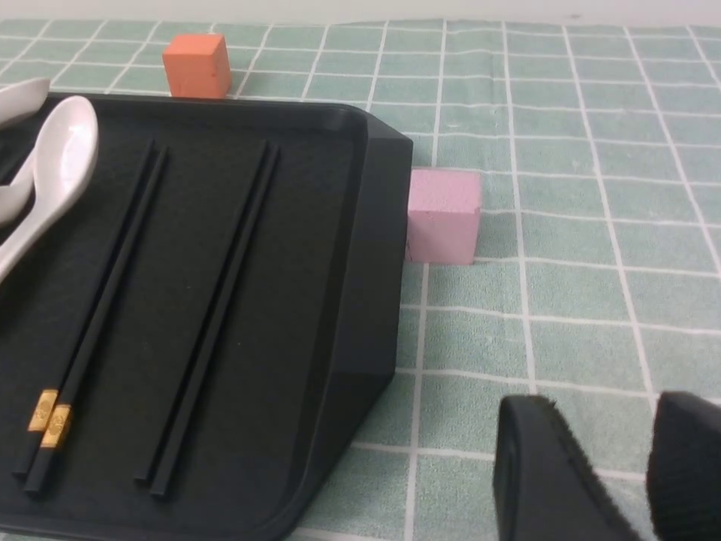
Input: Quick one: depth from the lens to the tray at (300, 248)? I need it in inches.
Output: About 15.2 inches.
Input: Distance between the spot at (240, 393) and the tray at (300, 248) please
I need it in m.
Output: About 0.105 metres.
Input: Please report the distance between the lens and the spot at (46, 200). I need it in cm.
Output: About 39.9 centimetres.
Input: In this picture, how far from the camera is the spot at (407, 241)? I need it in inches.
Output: About 15.0 inches.
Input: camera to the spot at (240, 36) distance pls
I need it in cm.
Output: About 64.4 centimetres.
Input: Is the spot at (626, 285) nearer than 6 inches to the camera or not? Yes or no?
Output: No.
